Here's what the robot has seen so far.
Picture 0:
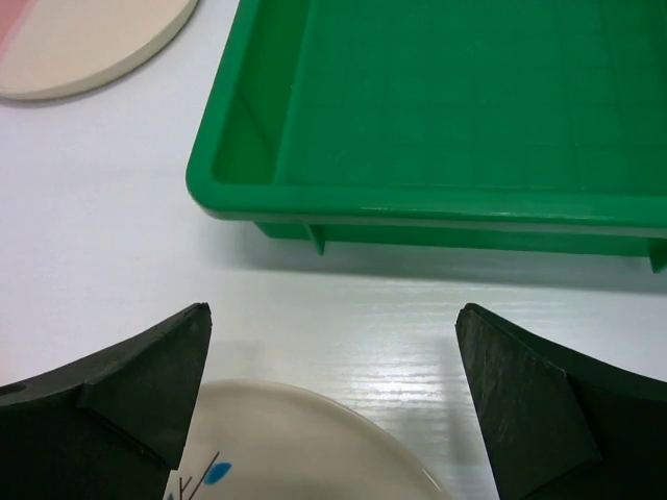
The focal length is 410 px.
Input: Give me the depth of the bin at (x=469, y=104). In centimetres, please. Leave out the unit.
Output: 22.7
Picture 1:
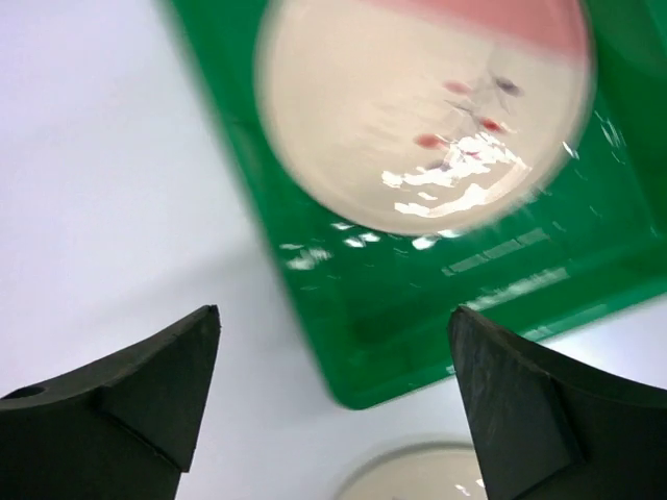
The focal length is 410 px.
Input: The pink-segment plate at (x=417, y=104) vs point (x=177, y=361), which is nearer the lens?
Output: point (x=177, y=361)
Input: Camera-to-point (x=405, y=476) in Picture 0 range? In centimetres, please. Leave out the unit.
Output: 15.4
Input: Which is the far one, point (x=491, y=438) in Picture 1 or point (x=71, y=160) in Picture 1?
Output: point (x=71, y=160) in Picture 1
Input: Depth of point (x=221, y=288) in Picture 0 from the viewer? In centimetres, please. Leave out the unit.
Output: 20.5
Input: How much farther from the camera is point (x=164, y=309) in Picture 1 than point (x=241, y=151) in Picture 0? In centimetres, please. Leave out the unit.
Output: 12.2
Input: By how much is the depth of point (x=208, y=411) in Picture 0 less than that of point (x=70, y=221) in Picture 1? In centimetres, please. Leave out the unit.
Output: 14.3
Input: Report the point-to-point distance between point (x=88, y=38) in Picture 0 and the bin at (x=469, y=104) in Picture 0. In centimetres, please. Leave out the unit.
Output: 27.9
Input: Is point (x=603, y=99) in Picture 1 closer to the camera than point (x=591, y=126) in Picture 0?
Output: No.
